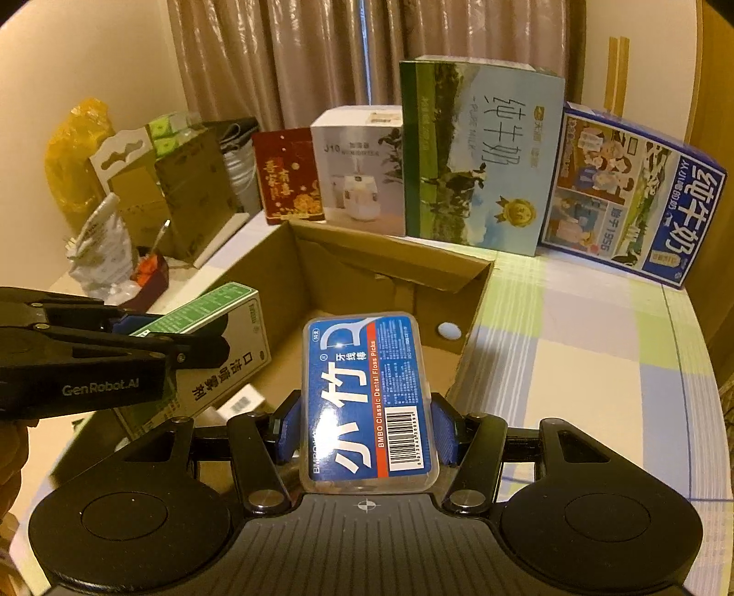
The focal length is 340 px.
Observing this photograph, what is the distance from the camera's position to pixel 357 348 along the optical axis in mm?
140

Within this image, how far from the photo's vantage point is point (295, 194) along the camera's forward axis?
53.5 centimetres

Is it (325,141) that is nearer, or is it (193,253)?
(325,141)

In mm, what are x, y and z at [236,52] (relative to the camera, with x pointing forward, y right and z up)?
(1150, -594, 1220)

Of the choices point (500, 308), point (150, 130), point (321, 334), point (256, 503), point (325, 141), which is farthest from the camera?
point (150, 130)

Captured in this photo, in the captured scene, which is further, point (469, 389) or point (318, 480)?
point (469, 389)

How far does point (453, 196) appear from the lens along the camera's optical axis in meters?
0.45

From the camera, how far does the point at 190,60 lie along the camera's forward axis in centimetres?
121.3

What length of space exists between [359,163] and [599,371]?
1.356 ft

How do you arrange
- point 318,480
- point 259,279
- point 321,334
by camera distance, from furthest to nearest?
point 259,279, point 321,334, point 318,480

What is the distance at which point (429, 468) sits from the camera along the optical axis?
111 millimetres

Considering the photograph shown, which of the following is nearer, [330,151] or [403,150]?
[403,150]

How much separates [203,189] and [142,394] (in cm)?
122.8

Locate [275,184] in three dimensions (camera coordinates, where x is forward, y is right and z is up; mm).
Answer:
(525, -149, 219)

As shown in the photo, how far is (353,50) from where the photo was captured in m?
1.02

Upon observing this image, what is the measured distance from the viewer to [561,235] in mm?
456

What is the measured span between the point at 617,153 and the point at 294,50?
1.32 metres

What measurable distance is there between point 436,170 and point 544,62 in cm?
100.8

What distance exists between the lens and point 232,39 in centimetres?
110.6

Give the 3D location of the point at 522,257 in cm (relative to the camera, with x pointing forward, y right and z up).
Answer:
(47.1, 23.4, 9.0)

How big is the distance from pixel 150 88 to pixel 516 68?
1790mm

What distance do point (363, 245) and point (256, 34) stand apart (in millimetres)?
1408

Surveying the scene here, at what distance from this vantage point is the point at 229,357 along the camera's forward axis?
0.19 metres
